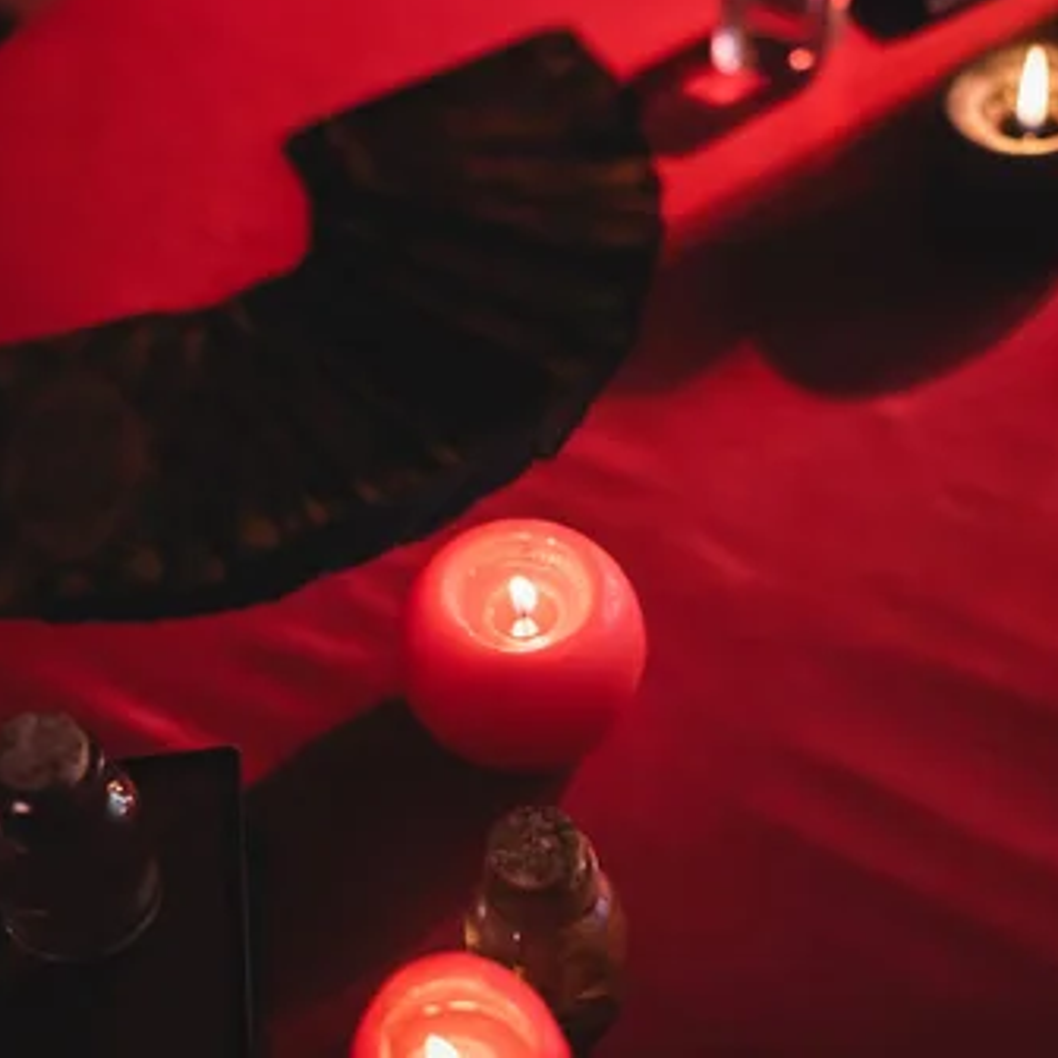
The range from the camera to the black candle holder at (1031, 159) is 127 cm.
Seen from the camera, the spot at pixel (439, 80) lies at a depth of 138 cm.
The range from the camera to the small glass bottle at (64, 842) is 107 cm.
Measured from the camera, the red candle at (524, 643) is 114 cm away.
